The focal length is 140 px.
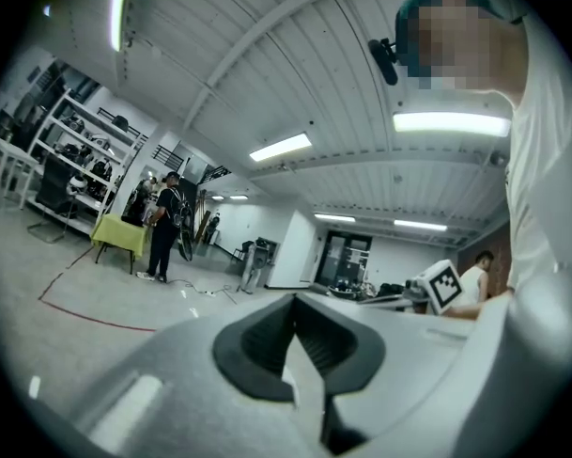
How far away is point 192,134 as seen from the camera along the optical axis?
352.4 cm

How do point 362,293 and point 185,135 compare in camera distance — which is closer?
point 362,293

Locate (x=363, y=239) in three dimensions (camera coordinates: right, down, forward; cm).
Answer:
(405.9, 56.1, 690.5)

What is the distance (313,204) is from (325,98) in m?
4.770

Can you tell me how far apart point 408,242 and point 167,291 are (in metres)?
9.012

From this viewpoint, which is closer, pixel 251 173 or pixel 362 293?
pixel 362 293

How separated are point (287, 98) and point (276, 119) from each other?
0.623m

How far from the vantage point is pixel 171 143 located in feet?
27.962

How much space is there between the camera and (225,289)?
12.141 feet

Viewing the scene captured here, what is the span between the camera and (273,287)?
17.957 feet

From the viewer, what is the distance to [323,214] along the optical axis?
5613 mm

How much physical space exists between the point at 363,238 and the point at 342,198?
3.226 m

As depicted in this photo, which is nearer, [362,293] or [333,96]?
[333,96]

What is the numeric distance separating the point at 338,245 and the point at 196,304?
6.995 m

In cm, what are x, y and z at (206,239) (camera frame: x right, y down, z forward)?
(-453.5, 60.3, 743.6)

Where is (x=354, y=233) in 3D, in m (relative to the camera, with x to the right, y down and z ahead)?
(3.701, 0.266, 7.188)

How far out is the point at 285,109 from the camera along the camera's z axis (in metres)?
2.292

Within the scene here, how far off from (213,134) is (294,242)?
4.980 meters

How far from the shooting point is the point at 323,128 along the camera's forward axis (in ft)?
8.077

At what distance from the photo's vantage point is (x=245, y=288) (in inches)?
161.10

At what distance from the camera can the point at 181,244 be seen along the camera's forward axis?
2391 millimetres

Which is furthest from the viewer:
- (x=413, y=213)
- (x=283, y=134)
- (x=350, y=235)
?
(x=350, y=235)

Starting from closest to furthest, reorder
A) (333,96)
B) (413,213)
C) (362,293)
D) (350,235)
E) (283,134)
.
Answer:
(333,96) < (362,293) < (283,134) < (413,213) < (350,235)
